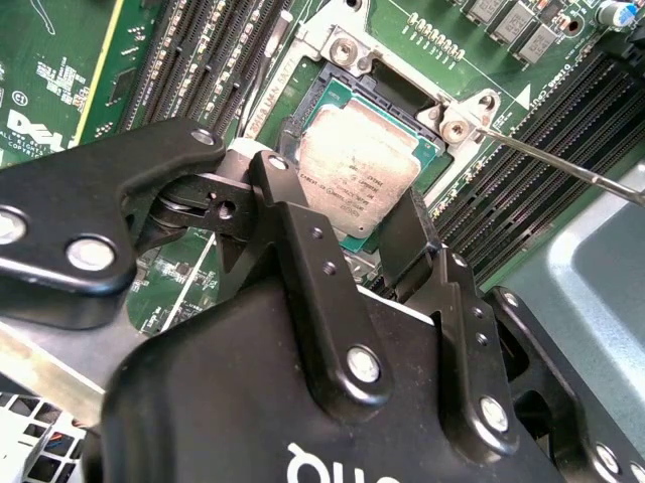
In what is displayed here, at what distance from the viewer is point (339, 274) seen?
0.083 m

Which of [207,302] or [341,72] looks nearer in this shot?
[341,72]

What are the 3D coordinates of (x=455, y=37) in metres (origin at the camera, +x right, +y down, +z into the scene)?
(0.043, -0.065, 0.127)

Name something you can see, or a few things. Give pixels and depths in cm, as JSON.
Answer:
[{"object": "socket", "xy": [388, 93], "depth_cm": 13.6}, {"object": "cpu", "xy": [358, 174], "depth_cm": 14.1}]

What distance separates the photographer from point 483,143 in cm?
14.5

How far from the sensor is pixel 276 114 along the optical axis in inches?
5.55

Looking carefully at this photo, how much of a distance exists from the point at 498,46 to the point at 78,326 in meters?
0.139

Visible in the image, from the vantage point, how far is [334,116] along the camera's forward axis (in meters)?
0.133

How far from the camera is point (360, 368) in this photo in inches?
2.58

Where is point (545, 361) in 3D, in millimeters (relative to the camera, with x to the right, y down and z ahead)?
(59, 32, 103)

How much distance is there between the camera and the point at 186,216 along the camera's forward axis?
109 mm

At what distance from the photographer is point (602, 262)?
14.8cm

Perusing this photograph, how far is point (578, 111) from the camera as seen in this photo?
0.137 meters

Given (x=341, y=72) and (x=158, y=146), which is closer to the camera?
(x=158, y=146)

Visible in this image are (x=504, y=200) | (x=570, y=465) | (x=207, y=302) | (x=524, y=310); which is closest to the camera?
(x=570, y=465)

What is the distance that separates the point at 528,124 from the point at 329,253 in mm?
101

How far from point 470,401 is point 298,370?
32 millimetres

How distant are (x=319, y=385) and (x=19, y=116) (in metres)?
0.152
